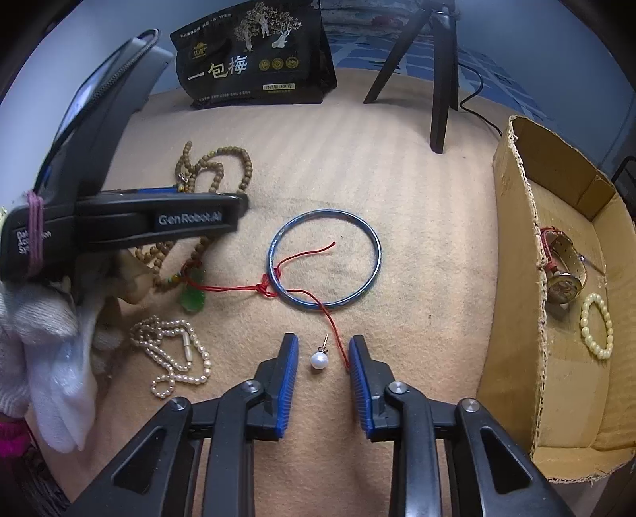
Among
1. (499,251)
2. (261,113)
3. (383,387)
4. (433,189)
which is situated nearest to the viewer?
(383,387)

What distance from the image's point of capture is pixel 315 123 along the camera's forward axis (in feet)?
0.738

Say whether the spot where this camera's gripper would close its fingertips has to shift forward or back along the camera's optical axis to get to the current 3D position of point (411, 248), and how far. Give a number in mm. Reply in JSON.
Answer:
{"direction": "forward", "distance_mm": 20}

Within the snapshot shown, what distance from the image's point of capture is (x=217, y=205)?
0.364ft

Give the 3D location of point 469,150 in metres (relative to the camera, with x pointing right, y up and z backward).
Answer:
(0.158, 0.133, -0.198)

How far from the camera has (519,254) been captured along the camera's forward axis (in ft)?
0.315

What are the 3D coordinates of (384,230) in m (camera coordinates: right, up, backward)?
(0.042, 0.030, -0.156)

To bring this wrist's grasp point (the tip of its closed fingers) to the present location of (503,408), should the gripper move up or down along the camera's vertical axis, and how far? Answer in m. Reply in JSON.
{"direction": "down", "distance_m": 0.019}

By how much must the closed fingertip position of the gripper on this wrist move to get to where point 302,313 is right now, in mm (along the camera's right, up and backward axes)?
(-11, 16, -7)

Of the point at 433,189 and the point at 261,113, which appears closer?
the point at 433,189

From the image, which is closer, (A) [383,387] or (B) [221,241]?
(A) [383,387]

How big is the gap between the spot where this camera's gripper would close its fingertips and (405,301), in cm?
5.3

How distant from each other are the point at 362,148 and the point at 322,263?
125 millimetres

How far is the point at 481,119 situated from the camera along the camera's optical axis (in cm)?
22.7

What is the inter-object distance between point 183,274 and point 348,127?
206 millimetres

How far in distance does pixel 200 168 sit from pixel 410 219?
202mm

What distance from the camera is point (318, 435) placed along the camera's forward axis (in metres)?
0.107

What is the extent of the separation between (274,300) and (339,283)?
0.039 meters

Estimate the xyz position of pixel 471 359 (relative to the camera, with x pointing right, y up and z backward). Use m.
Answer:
(0.086, -0.048, -0.115)

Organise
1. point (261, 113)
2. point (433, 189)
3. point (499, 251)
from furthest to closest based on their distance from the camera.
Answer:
point (261, 113) → point (433, 189) → point (499, 251)

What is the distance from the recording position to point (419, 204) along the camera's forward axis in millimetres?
165

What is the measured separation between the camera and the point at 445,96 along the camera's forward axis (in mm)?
166

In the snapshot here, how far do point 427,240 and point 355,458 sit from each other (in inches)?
5.48

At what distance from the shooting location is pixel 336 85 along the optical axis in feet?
0.881

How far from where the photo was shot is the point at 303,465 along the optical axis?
0.327 ft

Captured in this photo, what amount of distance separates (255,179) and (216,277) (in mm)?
92

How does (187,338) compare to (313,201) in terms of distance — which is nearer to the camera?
(187,338)
